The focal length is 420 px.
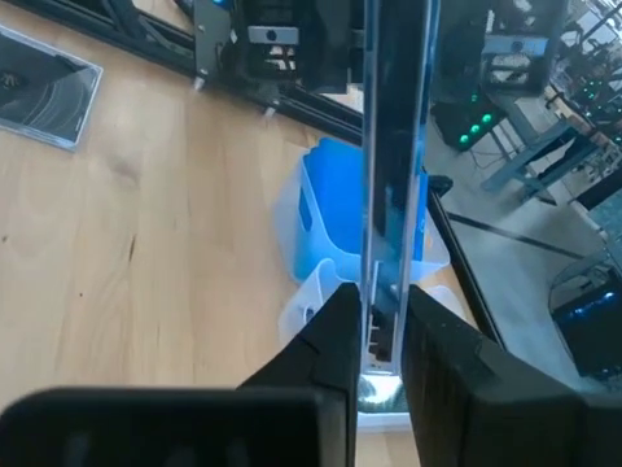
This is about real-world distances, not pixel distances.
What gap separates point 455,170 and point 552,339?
145.9 centimetres

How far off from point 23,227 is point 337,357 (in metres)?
0.35

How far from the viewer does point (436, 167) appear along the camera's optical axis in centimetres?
318.4

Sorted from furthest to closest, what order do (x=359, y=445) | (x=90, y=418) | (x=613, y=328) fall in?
1. (x=613, y=328)
2. (x=359, y=445)
3. (x=90, y=418)

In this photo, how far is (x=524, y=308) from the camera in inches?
106.07

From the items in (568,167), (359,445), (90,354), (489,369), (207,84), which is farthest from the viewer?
(568,167)

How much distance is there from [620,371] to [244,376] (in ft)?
10.10

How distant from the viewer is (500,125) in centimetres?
368.0

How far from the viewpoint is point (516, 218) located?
11.538ft

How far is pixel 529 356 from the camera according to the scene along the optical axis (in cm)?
237.4

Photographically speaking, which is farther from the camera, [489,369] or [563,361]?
[563,361]

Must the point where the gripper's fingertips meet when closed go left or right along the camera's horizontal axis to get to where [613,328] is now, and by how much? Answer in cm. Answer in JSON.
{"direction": "right", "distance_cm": 190.4}

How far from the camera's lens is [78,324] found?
316mm

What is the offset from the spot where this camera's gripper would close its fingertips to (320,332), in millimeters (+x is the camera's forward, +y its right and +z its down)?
(-33, -15, -1)

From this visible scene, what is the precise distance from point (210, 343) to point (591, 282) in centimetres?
332.6

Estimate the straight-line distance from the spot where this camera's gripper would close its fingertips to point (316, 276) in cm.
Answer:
29.1

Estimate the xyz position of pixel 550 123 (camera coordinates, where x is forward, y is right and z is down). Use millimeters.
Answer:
(3409, 2015, -923)

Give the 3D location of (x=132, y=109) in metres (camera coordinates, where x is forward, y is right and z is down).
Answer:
(0.474, -0.196, -0.137)

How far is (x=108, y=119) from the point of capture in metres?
0.45

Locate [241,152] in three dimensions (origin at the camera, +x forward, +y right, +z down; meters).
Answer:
(0.536, -0.086, -0.102)

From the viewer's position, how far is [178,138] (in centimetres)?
48.9

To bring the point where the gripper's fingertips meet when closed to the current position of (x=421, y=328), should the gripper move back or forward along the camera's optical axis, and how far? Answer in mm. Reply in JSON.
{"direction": "back", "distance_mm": 30}

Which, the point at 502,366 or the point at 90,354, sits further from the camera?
the point at 90,354

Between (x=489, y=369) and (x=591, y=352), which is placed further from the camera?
(x=591, y=352)

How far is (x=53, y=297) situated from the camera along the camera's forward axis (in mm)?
317

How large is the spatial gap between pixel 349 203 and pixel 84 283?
267 mm
